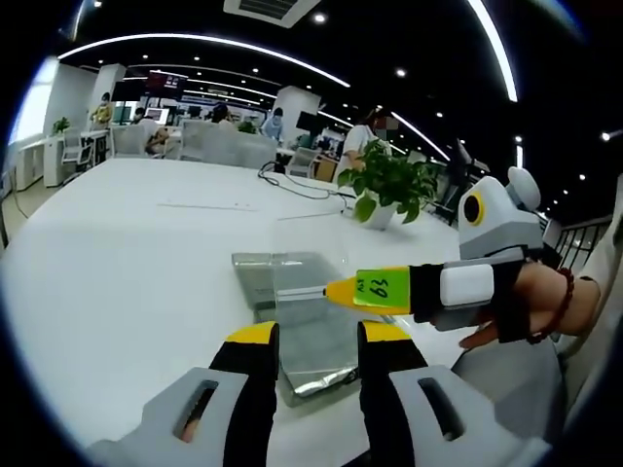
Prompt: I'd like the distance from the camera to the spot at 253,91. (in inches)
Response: The spot at 253,91 sits about 193.4in away.

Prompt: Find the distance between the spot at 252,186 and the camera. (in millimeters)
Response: It's about 774mm away.

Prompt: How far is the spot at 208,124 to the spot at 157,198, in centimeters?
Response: Around 156.2cm, point to point.

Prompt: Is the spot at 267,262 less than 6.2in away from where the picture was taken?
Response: no

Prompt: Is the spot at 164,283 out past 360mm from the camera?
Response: no

